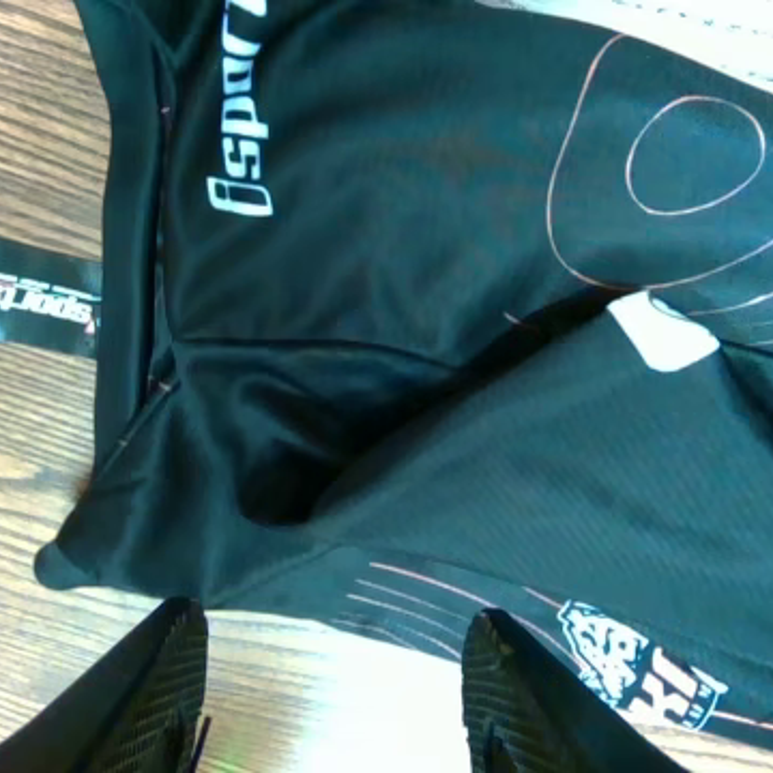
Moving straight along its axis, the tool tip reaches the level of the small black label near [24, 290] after 11.2 centimeters.
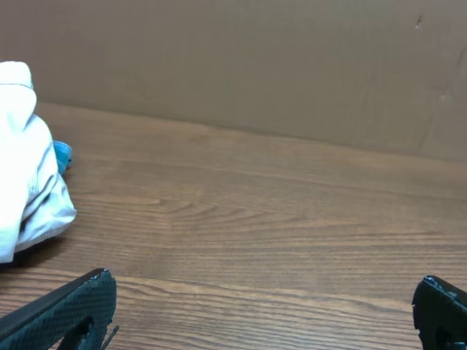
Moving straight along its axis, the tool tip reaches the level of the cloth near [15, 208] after 13.4 centimeters.
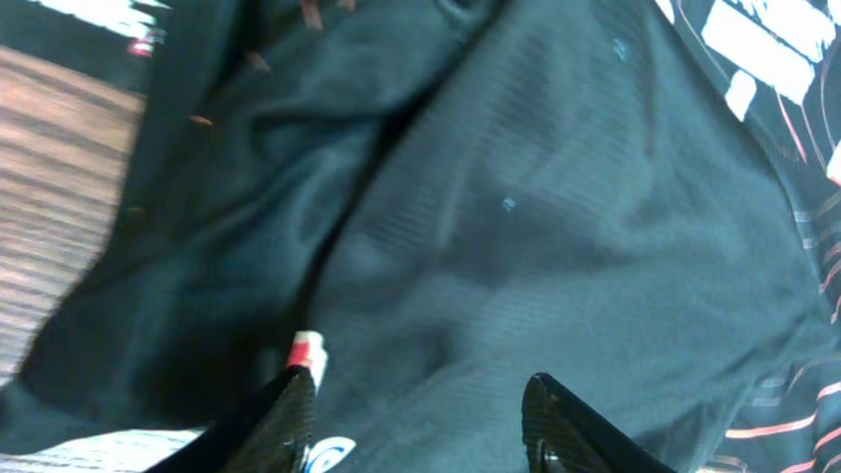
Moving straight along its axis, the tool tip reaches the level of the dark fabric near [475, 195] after 4.4 centimeters.
